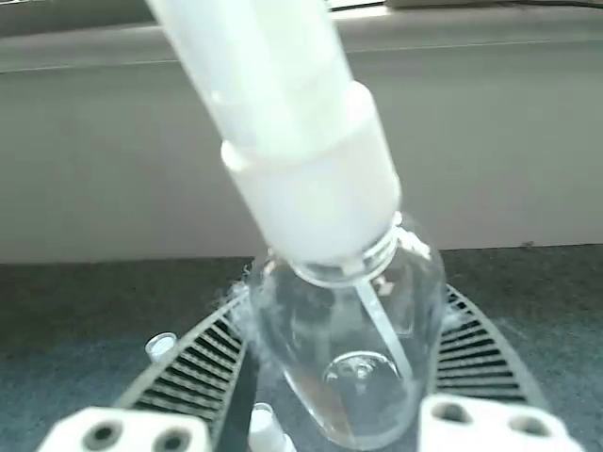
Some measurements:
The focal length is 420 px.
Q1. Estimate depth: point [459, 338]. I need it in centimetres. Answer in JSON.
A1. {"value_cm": 9.6}

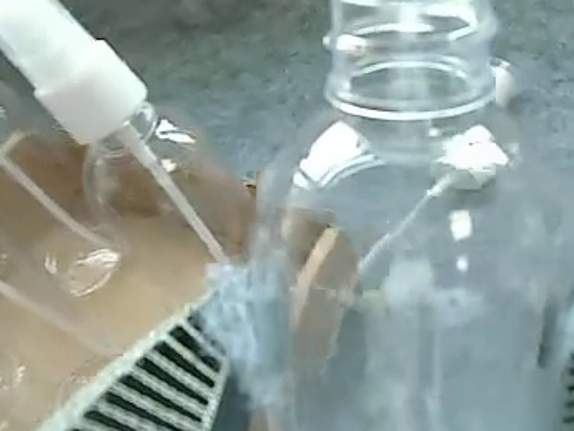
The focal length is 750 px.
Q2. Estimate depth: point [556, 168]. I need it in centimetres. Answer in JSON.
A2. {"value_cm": 27.3}

